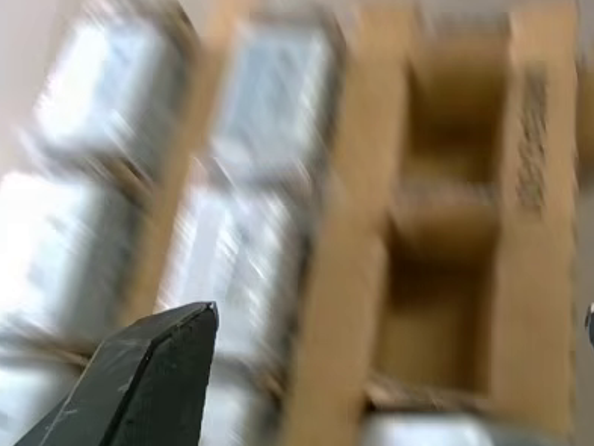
<question>So how far is the spot at pixel (374, 263) from the spot at pixel (58, 206) in m? Just the number.</question>
<answer>0.073</answer>
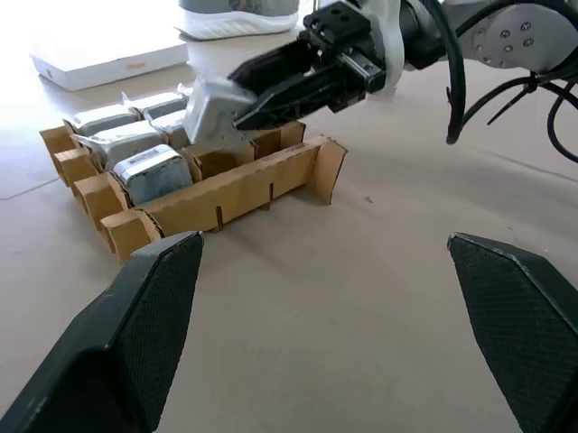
<question>So how far is the spot at pixel (470, 217) from the spot at pixel (2, 225) in m? Just the number.</question>
<answer>0.325</answer>
